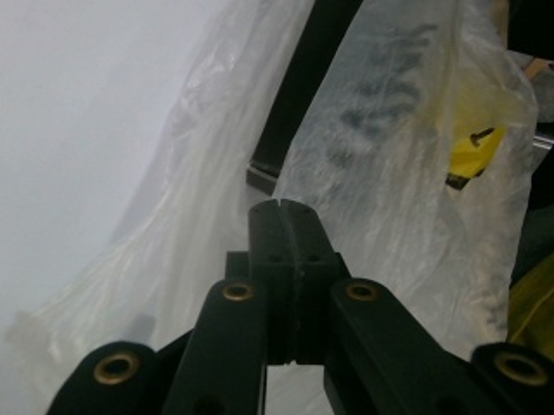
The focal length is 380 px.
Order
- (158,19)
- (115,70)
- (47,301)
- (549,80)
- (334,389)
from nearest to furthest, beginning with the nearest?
1. (334,389)
2. (47,301)
3. (115,70)
4. (158,19)
5. (549,80)

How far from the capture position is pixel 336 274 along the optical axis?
8.0cm

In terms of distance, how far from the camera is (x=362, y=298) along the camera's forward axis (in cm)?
7.1

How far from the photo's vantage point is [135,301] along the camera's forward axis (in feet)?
0.530

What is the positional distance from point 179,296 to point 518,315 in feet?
0.719

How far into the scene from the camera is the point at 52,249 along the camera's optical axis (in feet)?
0.547

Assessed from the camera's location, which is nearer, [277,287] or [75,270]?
[277,287]

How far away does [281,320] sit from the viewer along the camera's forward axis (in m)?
0.079

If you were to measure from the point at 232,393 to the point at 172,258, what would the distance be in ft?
0.428

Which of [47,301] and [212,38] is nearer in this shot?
[47,301]

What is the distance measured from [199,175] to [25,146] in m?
0.099

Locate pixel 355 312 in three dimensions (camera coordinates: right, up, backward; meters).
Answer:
(0.013, -0.018, -0.067)

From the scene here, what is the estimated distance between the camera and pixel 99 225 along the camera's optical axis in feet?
0.579

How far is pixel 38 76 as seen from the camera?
0.220m

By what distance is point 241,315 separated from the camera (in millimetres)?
65

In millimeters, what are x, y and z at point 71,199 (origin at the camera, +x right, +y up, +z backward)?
(-104, 4, -181)

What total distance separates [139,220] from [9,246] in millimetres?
61

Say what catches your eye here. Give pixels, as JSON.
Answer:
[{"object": "crinkled bag", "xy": [395, 173]}]
